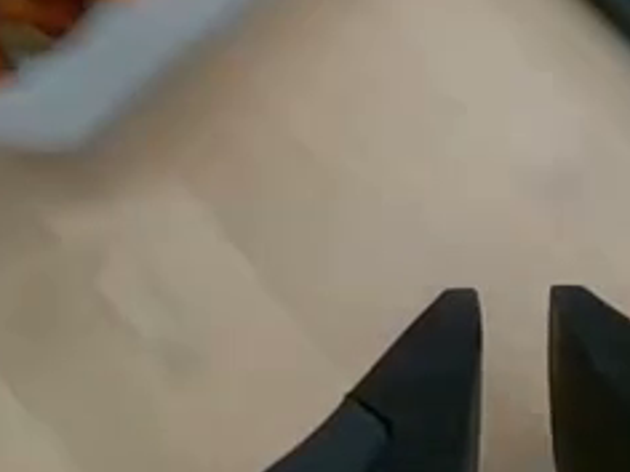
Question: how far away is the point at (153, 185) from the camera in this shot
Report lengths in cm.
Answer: Relative to the camera, the point at (153, 185) sits at a depth of 33.1 cm.

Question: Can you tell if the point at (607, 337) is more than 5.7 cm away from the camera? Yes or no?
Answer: Yes.

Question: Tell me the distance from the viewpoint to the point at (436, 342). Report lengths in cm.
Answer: Seen from the camera, the point at (436, 342) lies at a depth of 8.6 cm.

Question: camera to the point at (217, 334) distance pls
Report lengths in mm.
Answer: The point at (217, 334) has a depth from the camera of 318 mm.

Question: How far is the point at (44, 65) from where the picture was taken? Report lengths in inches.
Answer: The point at (44, 65) sits 11.0 in from the camera.

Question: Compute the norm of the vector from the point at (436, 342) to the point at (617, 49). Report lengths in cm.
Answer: The vector from the point at (436, 342) to the point at (617, 49) has a length of 25.0 cm.

